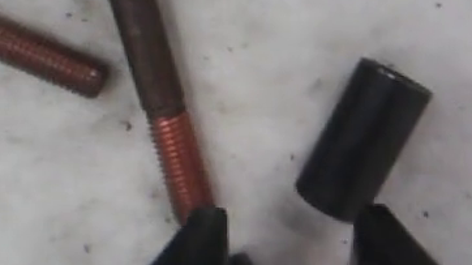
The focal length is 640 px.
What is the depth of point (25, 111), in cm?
14.8
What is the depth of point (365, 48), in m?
0.148
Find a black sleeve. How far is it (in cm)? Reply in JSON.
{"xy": [363, 141], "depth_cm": 13.7}
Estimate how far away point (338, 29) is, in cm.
14.8
